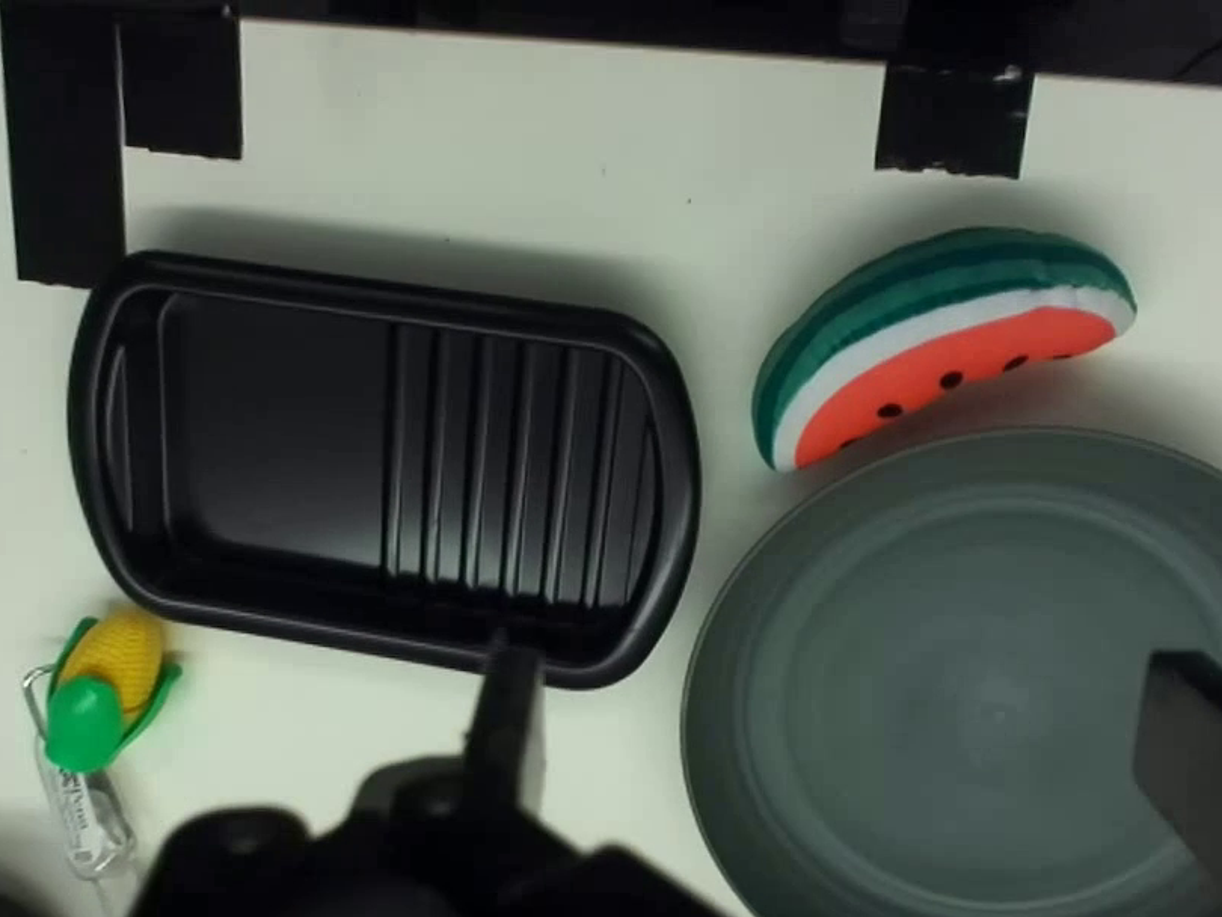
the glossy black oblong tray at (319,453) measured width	15.2 centimetres.
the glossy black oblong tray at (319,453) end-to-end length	25.8 centimetres.
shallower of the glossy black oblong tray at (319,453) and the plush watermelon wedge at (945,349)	The plush watermelon wedge.
